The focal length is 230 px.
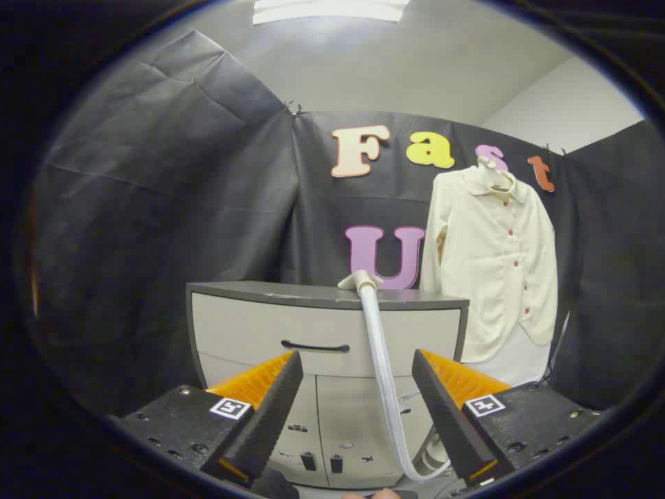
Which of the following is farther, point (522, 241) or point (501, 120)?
point (501, 120)

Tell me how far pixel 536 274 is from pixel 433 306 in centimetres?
42.4

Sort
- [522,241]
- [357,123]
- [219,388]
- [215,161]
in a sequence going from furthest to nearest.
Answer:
[357,123]
[215,161]
[522,241]
[219,388]

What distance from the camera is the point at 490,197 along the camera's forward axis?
52.2 cm

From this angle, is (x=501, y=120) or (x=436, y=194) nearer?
(x=436, y=194)

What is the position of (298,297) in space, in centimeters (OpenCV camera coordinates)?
(-5.7, 8.9, 36.0)

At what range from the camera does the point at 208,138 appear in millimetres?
520

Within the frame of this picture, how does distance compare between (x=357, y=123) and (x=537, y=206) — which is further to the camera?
(x=357, y=123)

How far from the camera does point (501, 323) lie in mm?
423

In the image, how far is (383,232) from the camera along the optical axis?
0.88m

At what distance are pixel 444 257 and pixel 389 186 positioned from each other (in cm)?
51.6

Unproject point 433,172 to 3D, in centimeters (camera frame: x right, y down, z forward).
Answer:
(43.9, -39.9, 88.5)

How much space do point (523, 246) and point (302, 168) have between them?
35.51 inches

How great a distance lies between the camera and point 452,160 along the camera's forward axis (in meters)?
0.89

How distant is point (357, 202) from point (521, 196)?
0.62 m

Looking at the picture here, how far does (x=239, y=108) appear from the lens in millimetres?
597

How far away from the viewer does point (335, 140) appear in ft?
3.14

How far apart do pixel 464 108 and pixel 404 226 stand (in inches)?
92.43

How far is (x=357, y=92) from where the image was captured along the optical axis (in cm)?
178.0

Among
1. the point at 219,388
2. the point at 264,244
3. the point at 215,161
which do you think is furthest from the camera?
the point at 264,244

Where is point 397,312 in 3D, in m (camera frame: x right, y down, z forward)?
(0.102, 0.117, 0.339)

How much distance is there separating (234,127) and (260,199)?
321 mm

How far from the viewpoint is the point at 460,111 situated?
186.5cm
